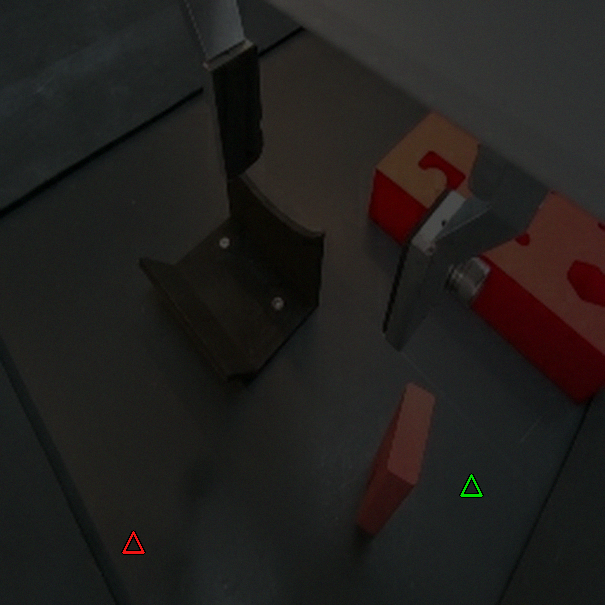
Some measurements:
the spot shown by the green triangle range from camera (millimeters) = 278
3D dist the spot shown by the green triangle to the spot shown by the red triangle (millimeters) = 250
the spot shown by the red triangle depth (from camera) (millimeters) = 258
